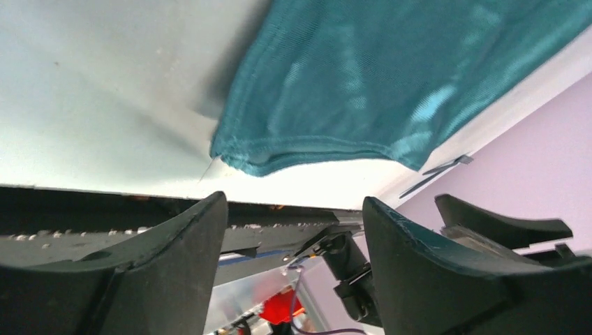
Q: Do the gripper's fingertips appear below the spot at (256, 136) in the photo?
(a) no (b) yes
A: b
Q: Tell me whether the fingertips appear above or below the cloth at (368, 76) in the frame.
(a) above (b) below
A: b
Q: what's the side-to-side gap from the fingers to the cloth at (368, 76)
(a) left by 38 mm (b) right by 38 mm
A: b
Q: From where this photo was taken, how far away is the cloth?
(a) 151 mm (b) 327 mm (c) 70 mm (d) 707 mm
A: a
